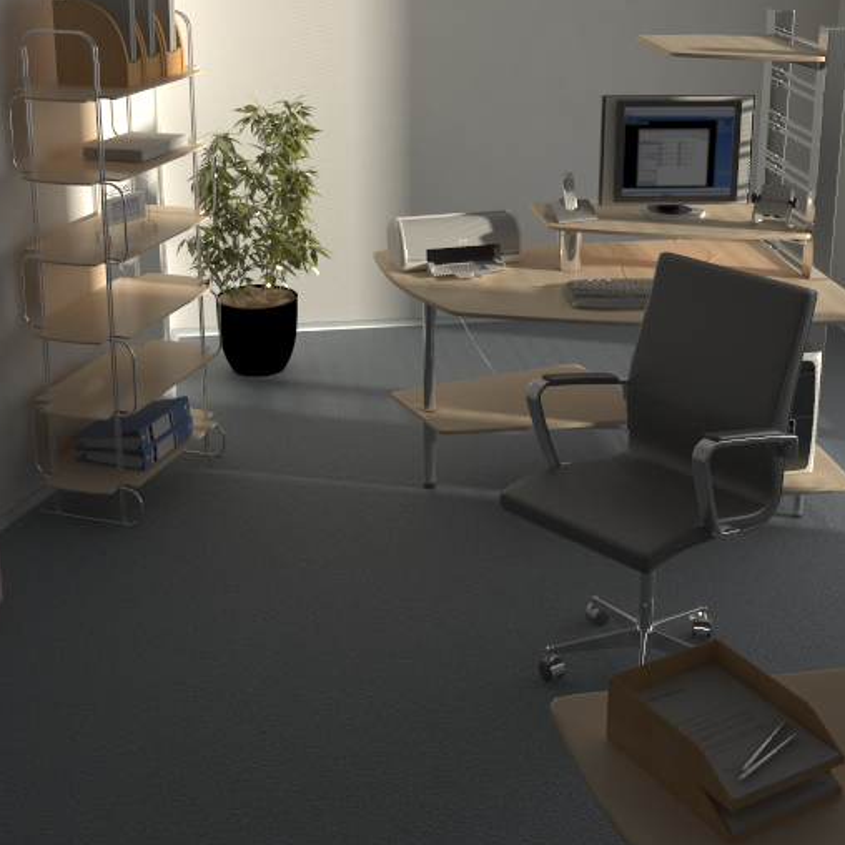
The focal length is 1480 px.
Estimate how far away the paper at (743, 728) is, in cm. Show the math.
Endpoints: (636, 691), (837, 761)
Real size ≈ 33.5 cm
Size in pixels = √((837 - 636)² + (761 - 691)²) = 213 px
Depth = focal length · real size / size in pixels = 1480 · 33.5 / 213 = 232.8 cm
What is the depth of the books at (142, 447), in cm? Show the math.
Endpoints: (79, 458), (192, 418)
Real size ≈ 40.1 cm
Size in pixels = √((192 - 79)² + (458 - 418)²) = 120 px
Depth = focal length · real size / size in pixels = 1480 · 40.1 / 120 = 494.6 cm
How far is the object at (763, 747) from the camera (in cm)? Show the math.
Endpoints: (788, 720), (740, 777)
Real size ≈ 11.5 cm
Size in pixels = √((788 - 740)² + (777 - 720)²) = 75 px
Depth = focal length · real size / size in pixels = 1480 · 11.5 / 75 = 226.9 cm
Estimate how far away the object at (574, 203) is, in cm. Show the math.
Endpoints: (545, 216), (597, 217)
Real size ≈ 17.5 cm
Size in pixels = √((597 - 545)² + (217 - 216)²) = 52 px
Depth = focal length · real size / size in pixels = 1480 · 17.5 / 52 = 498.1 cm
